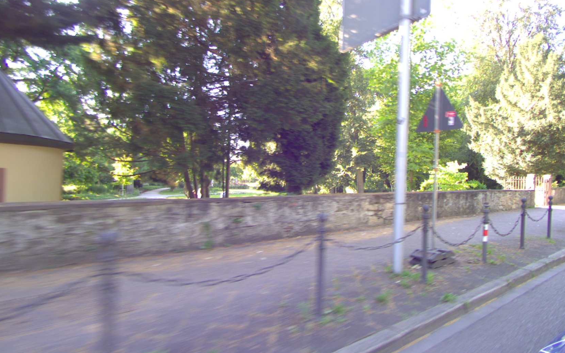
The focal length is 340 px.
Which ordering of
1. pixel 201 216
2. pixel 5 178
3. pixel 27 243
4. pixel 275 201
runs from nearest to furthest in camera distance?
pixel 27 243 < pixel 201 216 < pixel 275 201 < pixel 5 178

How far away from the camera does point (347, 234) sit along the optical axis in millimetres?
7769

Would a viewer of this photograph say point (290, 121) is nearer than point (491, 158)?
Yes

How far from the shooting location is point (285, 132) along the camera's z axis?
1023 centimetres

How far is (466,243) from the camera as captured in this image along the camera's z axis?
7298mm

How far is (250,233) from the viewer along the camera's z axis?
6716mm

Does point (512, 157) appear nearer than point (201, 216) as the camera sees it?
No

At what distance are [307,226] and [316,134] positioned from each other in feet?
12.6

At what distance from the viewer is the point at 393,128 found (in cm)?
1378

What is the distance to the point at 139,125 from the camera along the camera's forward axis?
7.52 m

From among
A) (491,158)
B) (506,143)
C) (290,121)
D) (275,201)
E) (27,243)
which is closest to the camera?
(27,243)

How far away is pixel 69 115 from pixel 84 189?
118 feet

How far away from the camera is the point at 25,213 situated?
454 cm

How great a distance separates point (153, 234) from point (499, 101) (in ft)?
88.7

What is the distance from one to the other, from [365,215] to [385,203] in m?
0.82

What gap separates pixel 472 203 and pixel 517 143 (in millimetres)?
10926

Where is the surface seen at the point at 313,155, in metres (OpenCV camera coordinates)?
(0.98, -0.64, 10.76)

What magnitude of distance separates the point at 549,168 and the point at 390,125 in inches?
543

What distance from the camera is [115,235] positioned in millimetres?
5227

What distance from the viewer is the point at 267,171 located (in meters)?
13.8

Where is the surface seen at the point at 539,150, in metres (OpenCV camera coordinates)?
(14.79, -1.45, 19.69)

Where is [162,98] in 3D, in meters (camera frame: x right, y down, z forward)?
(-2.45, -1.52, 6.87)
